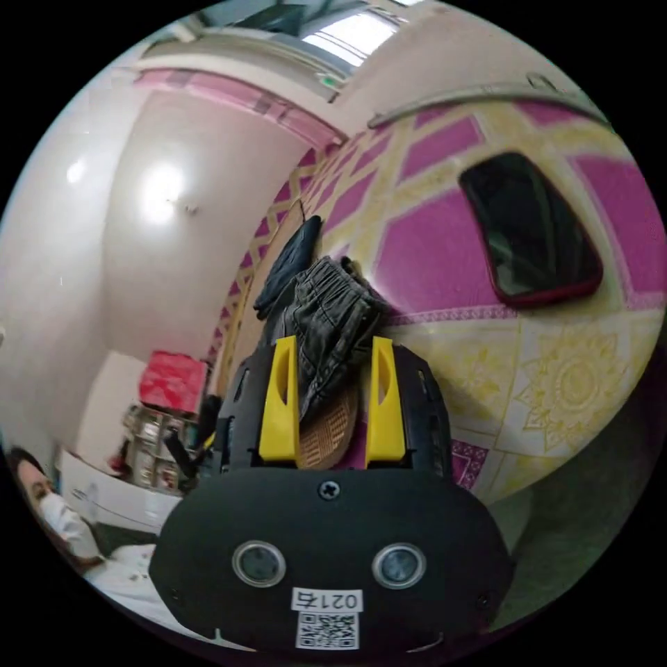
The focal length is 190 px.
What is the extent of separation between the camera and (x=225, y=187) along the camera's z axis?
144.1cm

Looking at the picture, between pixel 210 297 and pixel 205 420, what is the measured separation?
1922 mm

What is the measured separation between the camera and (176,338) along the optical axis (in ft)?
8.481

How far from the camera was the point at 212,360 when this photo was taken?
9.984ft

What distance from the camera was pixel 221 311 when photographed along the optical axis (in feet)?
8.078

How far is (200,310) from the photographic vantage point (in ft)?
7.785

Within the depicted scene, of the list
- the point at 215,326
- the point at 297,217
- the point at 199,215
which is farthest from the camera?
the point at 215,326

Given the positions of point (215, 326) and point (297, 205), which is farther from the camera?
point (215, 326)

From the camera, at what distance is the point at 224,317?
8.276 feet

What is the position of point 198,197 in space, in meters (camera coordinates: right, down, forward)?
(-1.428, -1.486, 1.432)

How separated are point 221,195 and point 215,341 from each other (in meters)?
2.142

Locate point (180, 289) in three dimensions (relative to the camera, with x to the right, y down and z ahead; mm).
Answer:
(-2048, -656, 2080)

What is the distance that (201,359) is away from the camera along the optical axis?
302.3 cm

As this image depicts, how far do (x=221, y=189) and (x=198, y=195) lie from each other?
10.88 inches

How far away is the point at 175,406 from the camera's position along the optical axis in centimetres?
233.0

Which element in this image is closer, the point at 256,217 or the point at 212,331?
the point at 256,217

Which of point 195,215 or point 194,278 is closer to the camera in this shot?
point 195,215

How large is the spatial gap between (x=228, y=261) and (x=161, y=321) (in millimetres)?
1582

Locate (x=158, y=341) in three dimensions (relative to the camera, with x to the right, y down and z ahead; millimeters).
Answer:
(-2974, 50, 2519)

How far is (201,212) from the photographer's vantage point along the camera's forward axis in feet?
5.081

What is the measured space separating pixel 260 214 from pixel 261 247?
37.8 centimetres

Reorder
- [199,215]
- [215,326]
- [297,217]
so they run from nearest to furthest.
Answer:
[297,217] → [199,215] → [215,326]

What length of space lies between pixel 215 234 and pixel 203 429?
77.56 inches
